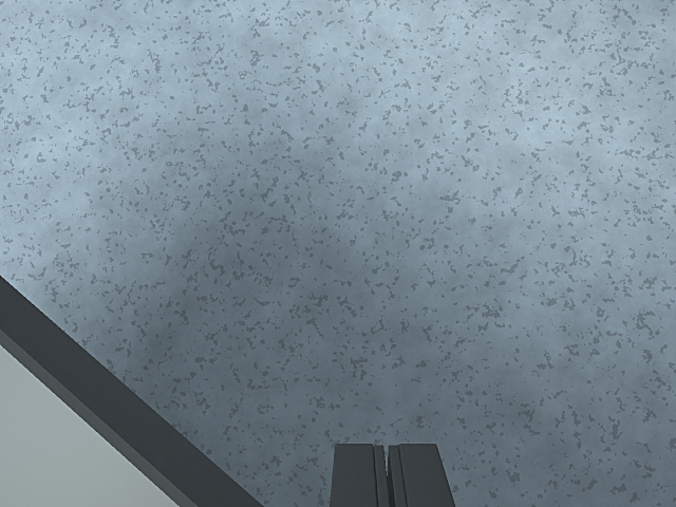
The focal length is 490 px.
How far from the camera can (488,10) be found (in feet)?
2.59

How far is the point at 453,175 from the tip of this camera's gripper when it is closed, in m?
0.68

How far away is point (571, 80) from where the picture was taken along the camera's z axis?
76.5 cm

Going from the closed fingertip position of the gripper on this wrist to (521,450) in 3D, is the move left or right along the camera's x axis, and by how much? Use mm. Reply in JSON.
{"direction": "right", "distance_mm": 248}

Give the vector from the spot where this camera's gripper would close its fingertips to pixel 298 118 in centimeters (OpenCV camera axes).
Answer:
(-7.4, -26.2, 66.5)

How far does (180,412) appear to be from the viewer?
2.372 ft

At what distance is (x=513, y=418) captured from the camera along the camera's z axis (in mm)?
699

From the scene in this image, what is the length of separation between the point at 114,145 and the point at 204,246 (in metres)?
0.23

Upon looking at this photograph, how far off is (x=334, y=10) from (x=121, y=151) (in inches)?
16.27

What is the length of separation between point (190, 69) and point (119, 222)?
273 mm

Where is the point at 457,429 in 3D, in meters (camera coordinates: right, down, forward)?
(0.171, 0.251, 0.701)

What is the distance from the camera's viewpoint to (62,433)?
12.2 cm

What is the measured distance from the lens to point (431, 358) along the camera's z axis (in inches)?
28.20

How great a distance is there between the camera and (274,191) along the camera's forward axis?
30.05 inches

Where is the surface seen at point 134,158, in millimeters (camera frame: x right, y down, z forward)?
(-324, -151, 782)

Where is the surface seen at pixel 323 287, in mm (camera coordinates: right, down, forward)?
(-21, 52, 738)

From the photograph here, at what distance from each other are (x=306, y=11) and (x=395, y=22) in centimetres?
14.7

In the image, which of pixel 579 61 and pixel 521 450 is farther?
pixel 579 61

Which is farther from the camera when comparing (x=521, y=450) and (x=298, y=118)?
(x=298, y=118)

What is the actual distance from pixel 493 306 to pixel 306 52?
497 millimetres

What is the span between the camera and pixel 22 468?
0.12m

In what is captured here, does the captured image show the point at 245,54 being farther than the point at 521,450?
Yes

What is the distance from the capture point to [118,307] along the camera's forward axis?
2.459 feet

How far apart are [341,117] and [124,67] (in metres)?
0.37

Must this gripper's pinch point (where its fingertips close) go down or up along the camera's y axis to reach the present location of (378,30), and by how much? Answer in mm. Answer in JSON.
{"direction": "up", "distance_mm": 410}
